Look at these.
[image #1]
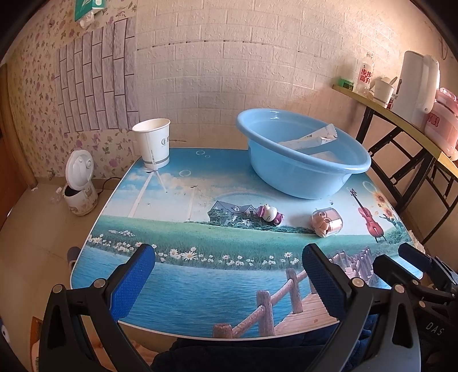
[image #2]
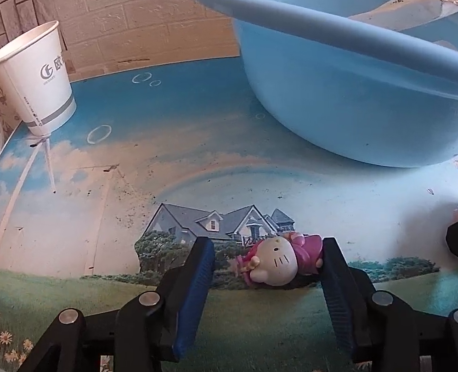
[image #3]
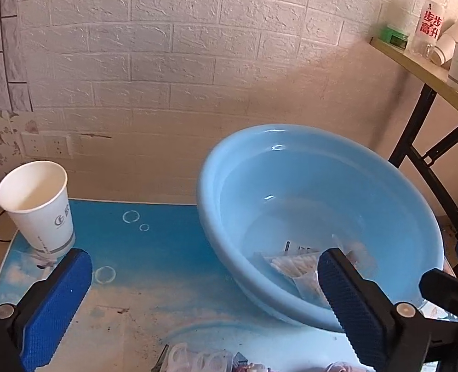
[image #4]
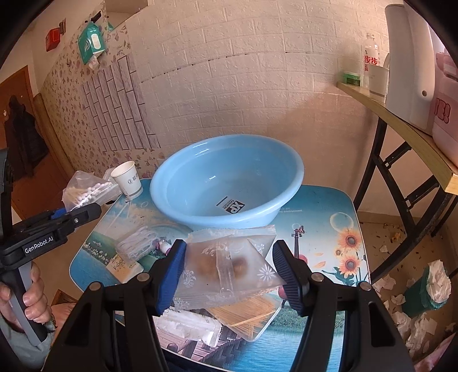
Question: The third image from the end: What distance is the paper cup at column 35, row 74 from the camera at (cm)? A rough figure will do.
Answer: 20 centimetres

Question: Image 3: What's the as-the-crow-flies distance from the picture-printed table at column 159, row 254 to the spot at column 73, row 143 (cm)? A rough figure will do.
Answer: 62 centimetres

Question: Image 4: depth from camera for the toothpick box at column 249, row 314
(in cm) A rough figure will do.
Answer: 18 centimetres

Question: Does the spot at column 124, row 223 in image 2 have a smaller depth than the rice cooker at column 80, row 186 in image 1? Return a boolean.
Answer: True

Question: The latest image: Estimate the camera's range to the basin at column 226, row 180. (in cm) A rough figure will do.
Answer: 40 centimetres

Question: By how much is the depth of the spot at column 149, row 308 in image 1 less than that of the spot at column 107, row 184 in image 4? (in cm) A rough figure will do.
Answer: 3 centimetres

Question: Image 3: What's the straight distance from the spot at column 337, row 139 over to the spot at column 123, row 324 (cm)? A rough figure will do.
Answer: 32 centimetres

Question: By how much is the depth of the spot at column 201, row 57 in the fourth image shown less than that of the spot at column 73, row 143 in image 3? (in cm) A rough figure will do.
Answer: 20 centimetres

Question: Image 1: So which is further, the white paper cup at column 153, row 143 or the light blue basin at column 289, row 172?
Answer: The white paper cup

